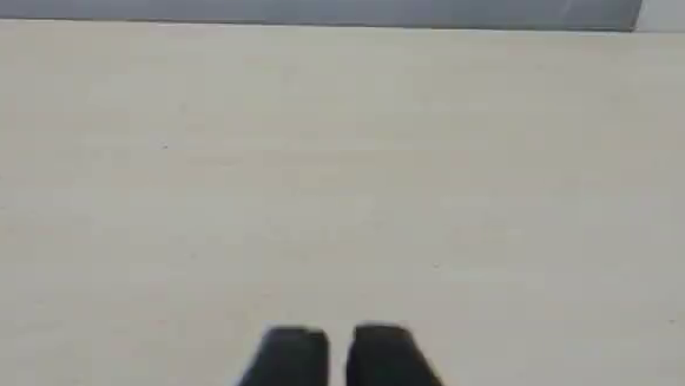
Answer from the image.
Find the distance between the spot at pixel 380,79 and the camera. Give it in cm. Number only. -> 63.4
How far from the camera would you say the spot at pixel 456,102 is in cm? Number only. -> 61.2
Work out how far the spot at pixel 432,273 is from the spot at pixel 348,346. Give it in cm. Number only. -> 35.8
